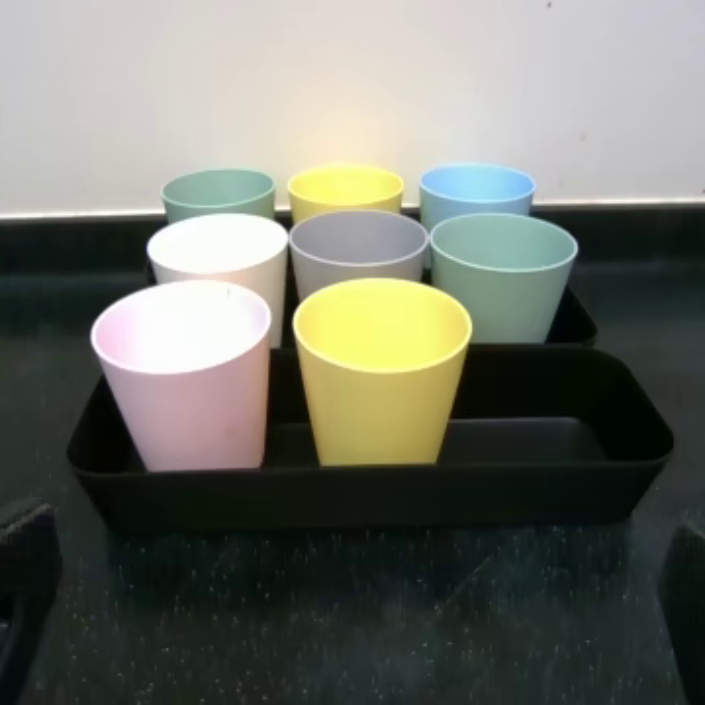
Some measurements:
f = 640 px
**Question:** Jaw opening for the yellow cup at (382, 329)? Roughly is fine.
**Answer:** 6 centimetres

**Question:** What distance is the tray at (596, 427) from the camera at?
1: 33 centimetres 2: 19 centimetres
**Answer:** 1

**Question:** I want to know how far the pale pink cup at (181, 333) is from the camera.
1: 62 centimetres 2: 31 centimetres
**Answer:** 2

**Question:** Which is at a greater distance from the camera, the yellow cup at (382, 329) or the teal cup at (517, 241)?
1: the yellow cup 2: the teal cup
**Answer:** 2

